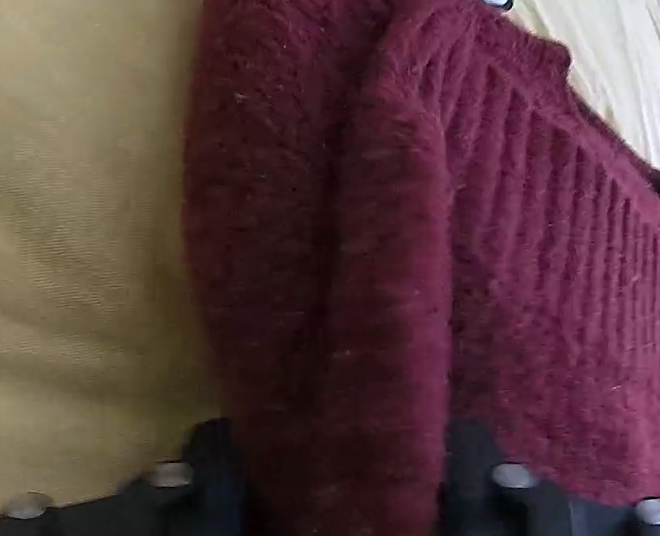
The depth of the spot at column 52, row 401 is 10 centimetres.
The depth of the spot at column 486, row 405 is 13 centimetres.
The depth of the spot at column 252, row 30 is 13 centimetres.
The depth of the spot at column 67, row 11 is 12 centimetres.
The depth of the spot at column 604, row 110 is 32 centimetres.
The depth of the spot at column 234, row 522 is 7 centimetres.
